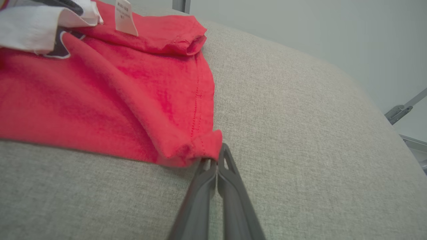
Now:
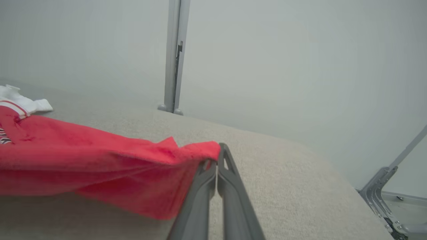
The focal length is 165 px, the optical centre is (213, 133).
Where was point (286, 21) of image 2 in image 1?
out of view
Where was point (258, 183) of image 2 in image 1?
[285, 73]
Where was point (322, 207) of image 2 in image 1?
[346, 101]
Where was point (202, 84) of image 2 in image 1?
out of view
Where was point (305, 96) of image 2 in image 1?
[338, 11]
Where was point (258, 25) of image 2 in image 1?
out of view
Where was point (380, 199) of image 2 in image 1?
hidden
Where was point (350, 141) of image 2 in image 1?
[373, 73]
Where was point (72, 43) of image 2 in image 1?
out of view
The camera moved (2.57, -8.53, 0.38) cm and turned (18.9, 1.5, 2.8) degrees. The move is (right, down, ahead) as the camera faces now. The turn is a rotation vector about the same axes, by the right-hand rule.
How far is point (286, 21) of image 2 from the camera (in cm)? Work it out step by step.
In image 1: out of view, so can't triangulate
Depth ≈ 51.9 cm
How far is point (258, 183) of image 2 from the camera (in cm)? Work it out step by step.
In image 1: (285, 73)
Lens distortion: small
Without the rotation = (285, 73) rotated by (-18.9, -1.5, -2.8) degrees = (274, 127)
Shift in y = 127 − 183 = -56 px
Pixels from centre = 127 − 133 = -6 px
Depth = (focal length × move down − pixels from centre × move ahead) / shift = (165 × (-8.53) − (-6) × 0.38) / (-56) = (-1407.45 − (-2.28)) / (-56) = -1405.17 / (-56) = 25.1 cm
